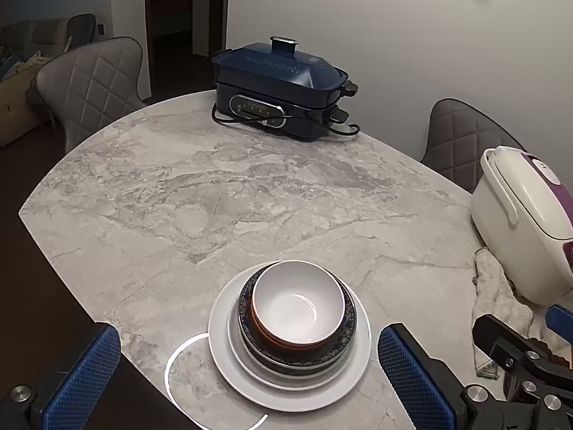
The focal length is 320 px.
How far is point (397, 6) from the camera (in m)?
0.79
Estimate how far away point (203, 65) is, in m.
2.94
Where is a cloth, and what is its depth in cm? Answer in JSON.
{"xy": [497, 300], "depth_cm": 49.1}
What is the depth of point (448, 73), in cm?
82.9
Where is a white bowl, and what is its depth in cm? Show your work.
Position in the image: (297, 300)
Edge pixels: (258, 278), (338, 326)
Size in the image = √((338 - 258)² + (326 - 278)²) = 93 px
Actual size ≈ 13.0 cm
Distance from the camera = focal length · actual size / size in the image = 320 · 13.0 / 93 = 44.7 cm
